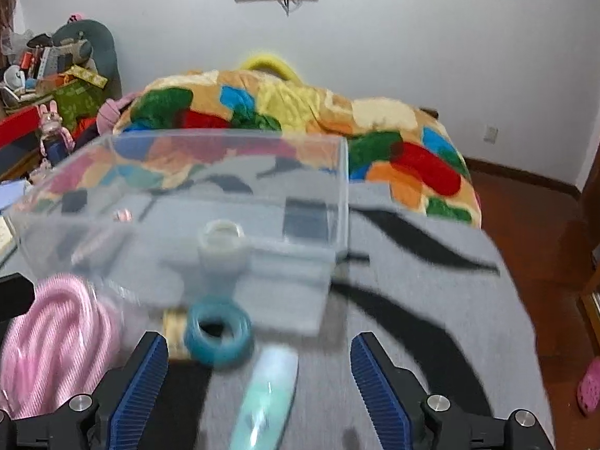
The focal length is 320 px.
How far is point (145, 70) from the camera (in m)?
1.565
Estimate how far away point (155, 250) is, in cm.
18.3
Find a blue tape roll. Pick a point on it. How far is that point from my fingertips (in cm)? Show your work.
Where the fingertips would meet: pixel (259, 346), depth ≈ 12.9 cm
Blue tape roll: pixel (209, 350), depth ≈ 17.5 cm
Ahead = object depth - fingertip depth = 17.5 - 12.9 = 4.6 cm
Right of the fingertips ≈ -2.8 cm
Down from the fingertips ≈ 1.5 cm
Straight-line distance = sqrt(ahead^2 + right^2 + down^2) = sqrt(4.6^2 + (-2.8)^2 + 1.5^2) = 5.6 cm
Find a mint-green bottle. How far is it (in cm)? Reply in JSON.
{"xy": [267, 402], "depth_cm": 15.3}
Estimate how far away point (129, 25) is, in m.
1.367
